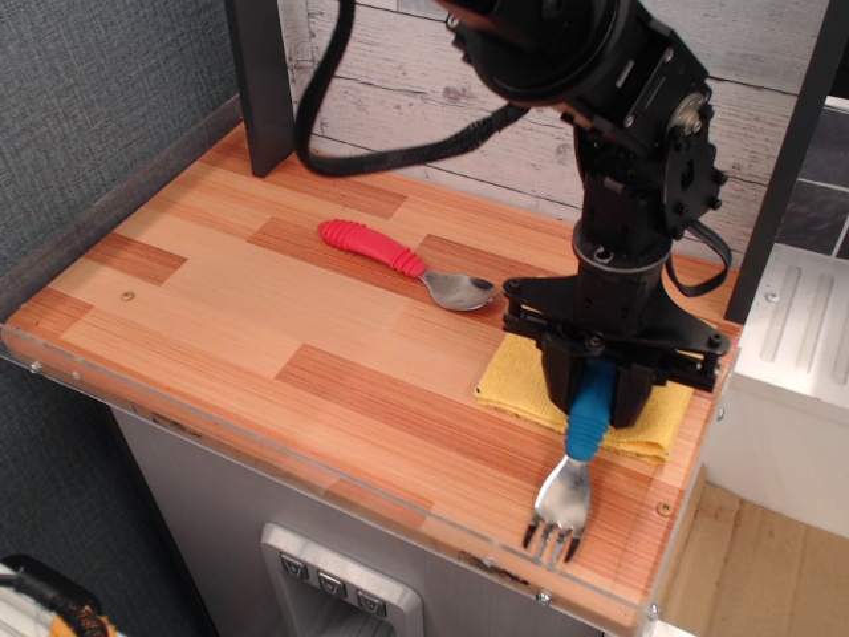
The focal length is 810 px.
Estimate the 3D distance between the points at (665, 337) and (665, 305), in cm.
1.9
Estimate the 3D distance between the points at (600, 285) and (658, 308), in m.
0.040
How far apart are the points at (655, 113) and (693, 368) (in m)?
0.143
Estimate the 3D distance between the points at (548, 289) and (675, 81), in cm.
13.6
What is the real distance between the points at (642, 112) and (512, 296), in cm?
13.7
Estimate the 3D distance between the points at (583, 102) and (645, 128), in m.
0.030
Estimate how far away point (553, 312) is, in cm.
36.6
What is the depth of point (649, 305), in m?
0.365
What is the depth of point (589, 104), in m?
0.242
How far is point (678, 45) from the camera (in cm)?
24.8
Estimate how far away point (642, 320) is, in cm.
35.9
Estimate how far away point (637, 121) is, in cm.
25.4
